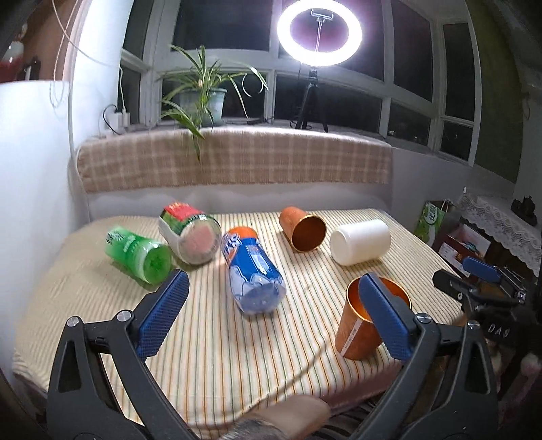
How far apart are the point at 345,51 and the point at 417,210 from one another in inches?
25.89

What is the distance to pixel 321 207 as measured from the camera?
0.58 metres

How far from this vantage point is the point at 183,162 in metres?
0.45

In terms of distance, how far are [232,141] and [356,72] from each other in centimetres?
121.0

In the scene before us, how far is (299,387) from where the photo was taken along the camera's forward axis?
15.4 centimetres

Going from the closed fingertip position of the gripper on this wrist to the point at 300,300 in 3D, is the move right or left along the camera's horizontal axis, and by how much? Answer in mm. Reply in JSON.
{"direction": "right", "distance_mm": 40}

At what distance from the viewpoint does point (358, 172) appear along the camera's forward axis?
0.56 meters

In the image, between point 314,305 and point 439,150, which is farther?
point 439,150

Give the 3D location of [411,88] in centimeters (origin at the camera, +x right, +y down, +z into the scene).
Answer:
(114.2, -102.9, 117.6)

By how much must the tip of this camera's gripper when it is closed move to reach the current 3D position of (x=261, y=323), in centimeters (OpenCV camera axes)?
(-1.2, 9.9, 9.9)

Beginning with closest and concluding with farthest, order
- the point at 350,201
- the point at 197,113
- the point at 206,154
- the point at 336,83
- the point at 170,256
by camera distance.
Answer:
the point at 170,256 → the point at 197,113 → the point at 206,154 → the point at 350,201 → the point at 336,83

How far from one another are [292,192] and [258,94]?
86.2cm

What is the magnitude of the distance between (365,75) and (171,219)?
149.3 cm

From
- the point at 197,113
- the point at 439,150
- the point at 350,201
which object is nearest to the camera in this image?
the point at 197,113

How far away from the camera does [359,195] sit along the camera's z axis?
597 millimetres

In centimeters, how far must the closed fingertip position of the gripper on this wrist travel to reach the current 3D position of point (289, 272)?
19.9

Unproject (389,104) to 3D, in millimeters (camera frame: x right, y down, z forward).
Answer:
(873, -814, 1204)

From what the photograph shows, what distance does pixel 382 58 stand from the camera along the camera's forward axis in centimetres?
105.9

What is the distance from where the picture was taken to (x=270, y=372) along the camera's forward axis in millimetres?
169

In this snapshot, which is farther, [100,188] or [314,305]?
[100,188]

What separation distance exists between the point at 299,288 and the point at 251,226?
0.627ft

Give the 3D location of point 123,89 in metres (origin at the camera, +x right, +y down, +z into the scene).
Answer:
(-0.679, -0.573, 0.644)

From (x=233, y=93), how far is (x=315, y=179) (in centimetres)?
87.2

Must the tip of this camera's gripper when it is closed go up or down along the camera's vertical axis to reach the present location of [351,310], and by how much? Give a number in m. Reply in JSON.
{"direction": "down", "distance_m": 0.050}

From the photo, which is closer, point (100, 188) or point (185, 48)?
point (100, 188)

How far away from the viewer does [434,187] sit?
676 millimetres

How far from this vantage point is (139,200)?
0.46 m
